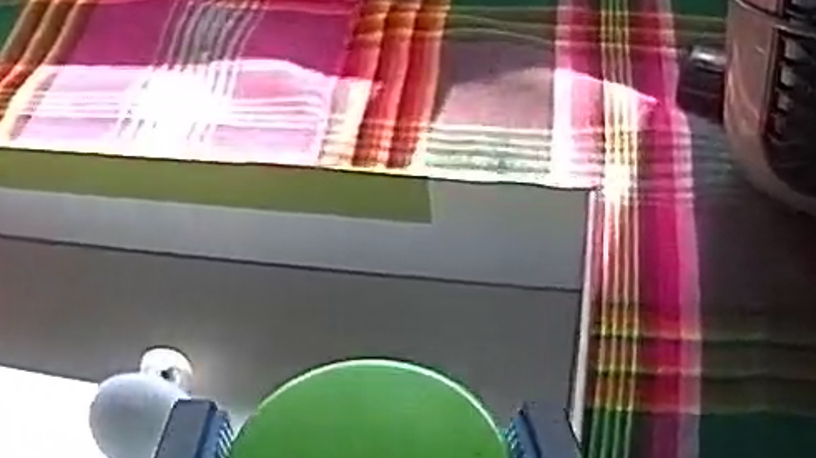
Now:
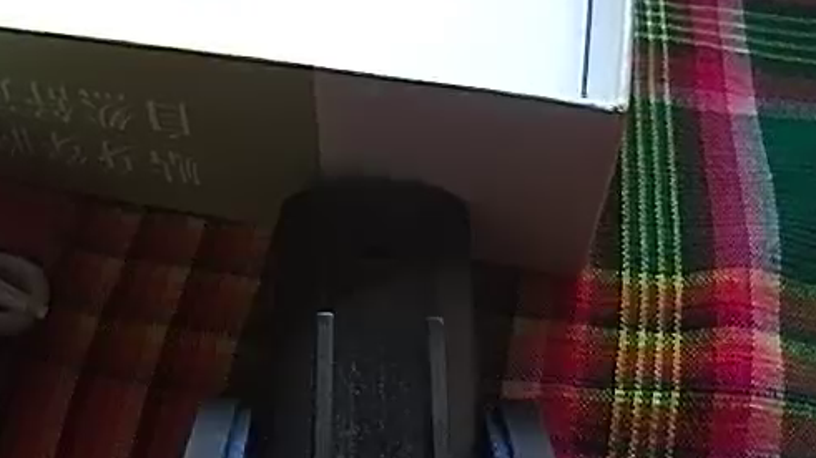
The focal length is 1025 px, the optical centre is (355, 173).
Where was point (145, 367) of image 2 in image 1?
out of view
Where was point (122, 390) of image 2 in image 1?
out of view
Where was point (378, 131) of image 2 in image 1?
out of view
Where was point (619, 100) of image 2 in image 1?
out of view
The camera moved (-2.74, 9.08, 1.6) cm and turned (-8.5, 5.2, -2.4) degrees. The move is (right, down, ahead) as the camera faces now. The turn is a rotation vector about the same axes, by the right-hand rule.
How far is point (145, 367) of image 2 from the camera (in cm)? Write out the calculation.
In image 1: out of view, so can't triangulate
Estimated depth ≈ 13.7 cm
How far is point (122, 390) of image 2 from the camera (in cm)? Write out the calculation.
In image 1: out of view, so can't triangulate
Estimated depth ≈ 13.5 cm
